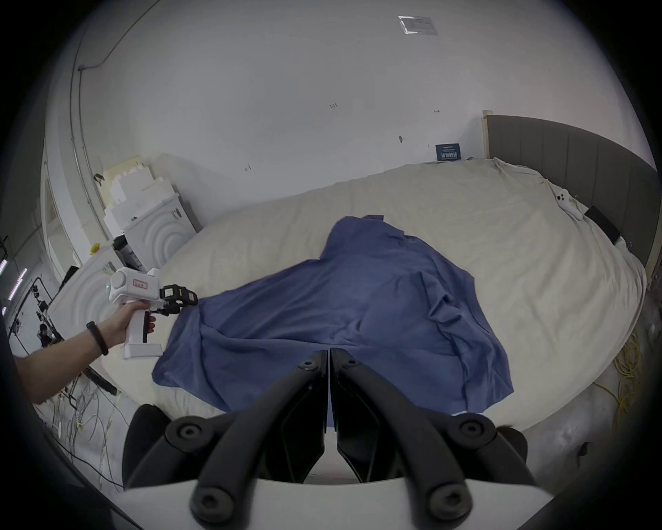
If you stretched a string from the spot at (410, 378) straight to the spot at (221, 320), how long would it be, in centimetres? No need to be exact. Just the number.
Answer:
38
Now determine: the spot at (410, 378) or the spot at (288, 271), which is farther from the camera?
Answer:
spot at (288, 271)
depth check: the spot at (221, 320) beyond the spot at (345, 330)?
Answer:
Yes.
